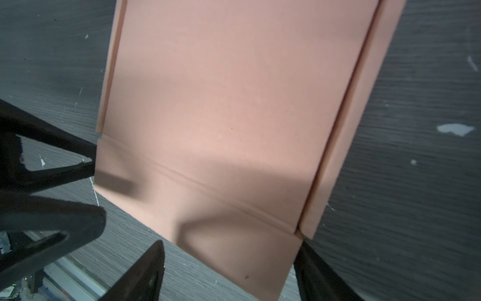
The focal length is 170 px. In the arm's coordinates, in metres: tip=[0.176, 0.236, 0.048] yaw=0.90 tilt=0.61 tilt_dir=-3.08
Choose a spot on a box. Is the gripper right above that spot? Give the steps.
Box: at (238, 85)
Where the gripper would land: (227, 248)
Offset right in the picture ≈ 0.007 m
Offset up in the picture ≈ 0.082 m
Picture right, in the arm's axes = (cos(yaw), sin(yaw)) = (cos(0.90), sin(0.90)) = (0.622, 0.783)
Picture up, in the arm's axes = (-sin(yaw), cos(yaw)) = (-0.783, 0.622)
Move = offset right * picture right + offset up * picture up = 0.007 * (0.622, 0.783) + 0.082 * (-0.783, 0.622) = (-0.060, 0.056) m
New position = tip + move = (0.176, 0.236) + (-0.060, 0.056) = (0.116, 0.292) m
Distance to move = sqrt((-0.060)^2 + 0.056^2) = 0.082 m
Lined up (within 0.02 m)? 0.082 >= 0.02, so no
